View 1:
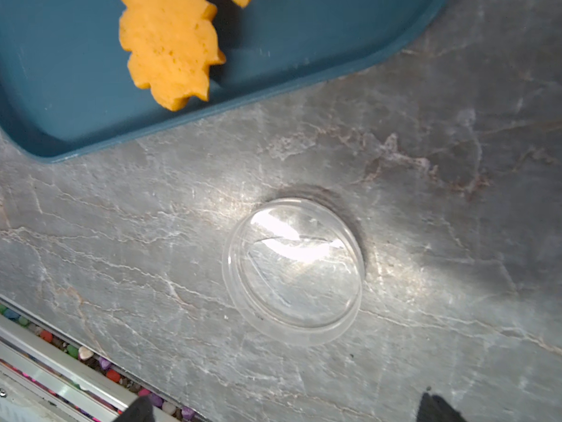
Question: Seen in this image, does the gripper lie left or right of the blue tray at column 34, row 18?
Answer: right

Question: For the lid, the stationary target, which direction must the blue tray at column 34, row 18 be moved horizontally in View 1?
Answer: right

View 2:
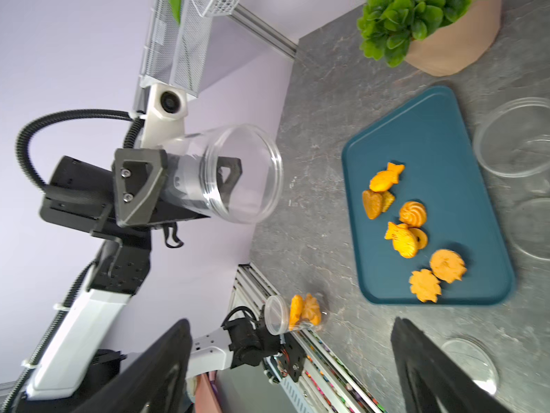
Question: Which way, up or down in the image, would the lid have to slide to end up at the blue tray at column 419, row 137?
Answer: up

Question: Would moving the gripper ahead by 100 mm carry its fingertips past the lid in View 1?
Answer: yes

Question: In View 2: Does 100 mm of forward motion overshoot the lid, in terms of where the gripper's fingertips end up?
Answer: no

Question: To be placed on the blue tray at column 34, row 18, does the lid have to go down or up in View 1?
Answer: up

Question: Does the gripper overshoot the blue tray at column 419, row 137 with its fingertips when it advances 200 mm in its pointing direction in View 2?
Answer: no

